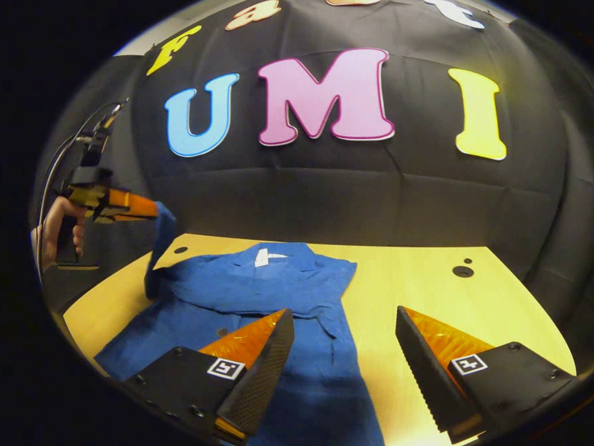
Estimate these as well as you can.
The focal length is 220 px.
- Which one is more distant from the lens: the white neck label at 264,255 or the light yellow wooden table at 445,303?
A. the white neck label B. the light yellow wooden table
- A
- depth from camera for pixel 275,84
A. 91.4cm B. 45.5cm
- B
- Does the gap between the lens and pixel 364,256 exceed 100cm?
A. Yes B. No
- B
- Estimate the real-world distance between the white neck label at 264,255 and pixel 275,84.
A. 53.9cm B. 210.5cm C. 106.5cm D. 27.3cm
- A
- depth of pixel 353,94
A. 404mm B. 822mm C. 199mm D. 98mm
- A
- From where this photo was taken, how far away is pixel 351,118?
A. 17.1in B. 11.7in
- A
